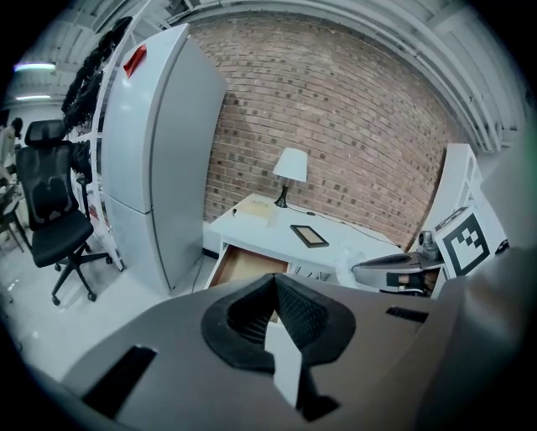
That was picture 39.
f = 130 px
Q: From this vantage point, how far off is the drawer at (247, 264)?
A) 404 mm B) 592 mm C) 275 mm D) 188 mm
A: B
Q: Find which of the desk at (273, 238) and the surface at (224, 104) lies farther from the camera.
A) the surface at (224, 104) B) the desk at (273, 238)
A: A
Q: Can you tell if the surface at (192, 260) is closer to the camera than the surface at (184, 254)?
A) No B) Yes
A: A
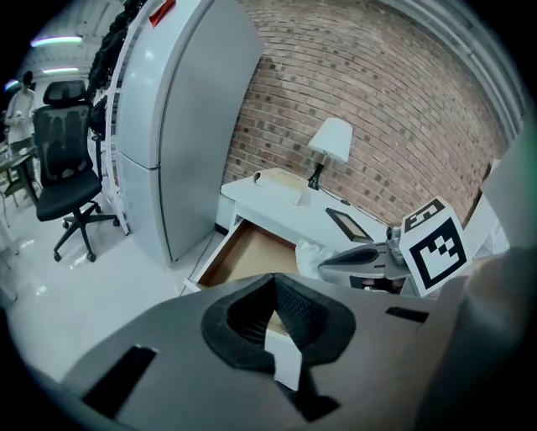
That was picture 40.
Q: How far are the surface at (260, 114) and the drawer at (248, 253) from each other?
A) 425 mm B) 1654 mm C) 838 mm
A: C
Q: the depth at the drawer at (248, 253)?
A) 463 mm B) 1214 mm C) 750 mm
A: A
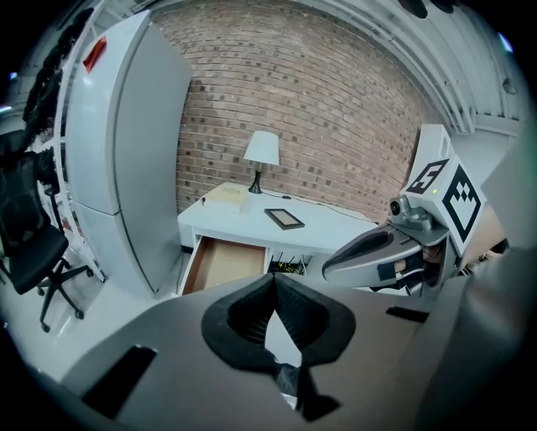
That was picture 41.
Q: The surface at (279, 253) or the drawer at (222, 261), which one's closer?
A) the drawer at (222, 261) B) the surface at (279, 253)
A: A
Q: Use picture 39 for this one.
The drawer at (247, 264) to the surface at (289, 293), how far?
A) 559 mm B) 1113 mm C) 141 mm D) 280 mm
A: A
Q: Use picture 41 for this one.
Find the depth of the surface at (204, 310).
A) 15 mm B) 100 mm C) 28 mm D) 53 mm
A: D
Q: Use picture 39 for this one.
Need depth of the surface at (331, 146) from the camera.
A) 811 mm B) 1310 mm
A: A
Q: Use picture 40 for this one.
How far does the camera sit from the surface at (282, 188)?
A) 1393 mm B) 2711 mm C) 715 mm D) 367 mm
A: D
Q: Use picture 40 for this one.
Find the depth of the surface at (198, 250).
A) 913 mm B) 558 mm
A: A
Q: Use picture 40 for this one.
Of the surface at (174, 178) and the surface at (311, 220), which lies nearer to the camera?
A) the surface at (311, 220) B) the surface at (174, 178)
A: A
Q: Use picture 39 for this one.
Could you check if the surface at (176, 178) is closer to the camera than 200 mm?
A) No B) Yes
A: A
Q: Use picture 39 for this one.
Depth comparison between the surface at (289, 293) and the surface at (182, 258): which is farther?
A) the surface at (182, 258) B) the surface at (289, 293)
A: A
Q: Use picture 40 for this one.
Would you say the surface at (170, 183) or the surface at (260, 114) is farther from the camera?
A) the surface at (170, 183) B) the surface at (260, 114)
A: B
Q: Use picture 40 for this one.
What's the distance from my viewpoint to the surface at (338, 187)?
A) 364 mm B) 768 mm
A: B
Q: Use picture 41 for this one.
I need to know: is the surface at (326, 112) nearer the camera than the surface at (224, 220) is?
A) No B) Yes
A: A
